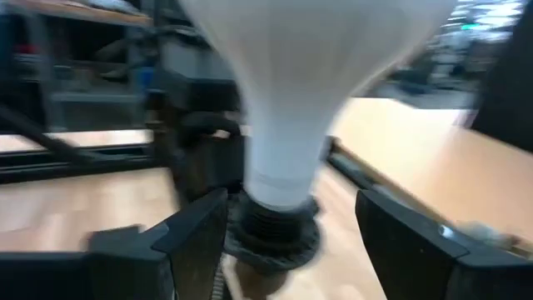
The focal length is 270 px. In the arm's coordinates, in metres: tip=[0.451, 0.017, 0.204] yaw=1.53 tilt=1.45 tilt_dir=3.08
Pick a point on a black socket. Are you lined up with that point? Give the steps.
Black socket: at (271, 237)
Where the gripper would land, going straight down: (282, 248)
Error right in the picture ≈ -0.006 m
Error up in the picture ≈ 0.005 m
Picture right, in the arm's axes = (cos(yaw), sin(yaw)) = (cos(1.53), sin(1.53)) = (0.041, 0.999)
Picture up, in the arm's axes = (-sin(yaw), cos(yaw)) = (-0.999, 0.041)
Move = error right × picture right + error up × picture up = -0.006 × (0.041, 0.999) + 0.005 × (-0.999, 0.041) = (-0.005, -0.006) m
Target = tip + move = (0.451, 0.017) + (-0.005, -0.006) = (0.446, 0.011) m
Length of the move = √((-0.005)² + (-0.006)²) = 0.008 m
Lined up (within 0.02 m)? 0.008 < 0.02, so yes
